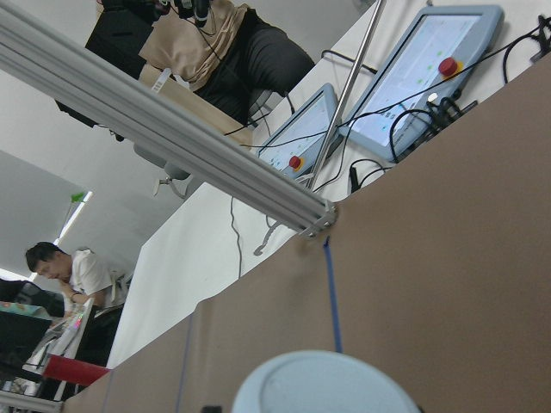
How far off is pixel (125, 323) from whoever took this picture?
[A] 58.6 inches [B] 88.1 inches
A
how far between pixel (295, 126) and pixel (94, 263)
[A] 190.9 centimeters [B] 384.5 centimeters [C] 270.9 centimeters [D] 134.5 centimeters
A
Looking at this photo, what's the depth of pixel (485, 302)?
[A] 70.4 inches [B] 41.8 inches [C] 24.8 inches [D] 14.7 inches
D
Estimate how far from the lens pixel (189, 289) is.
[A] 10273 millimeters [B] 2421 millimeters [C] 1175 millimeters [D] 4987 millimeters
C
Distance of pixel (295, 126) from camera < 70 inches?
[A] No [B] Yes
B
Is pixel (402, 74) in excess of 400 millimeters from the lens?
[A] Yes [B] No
A
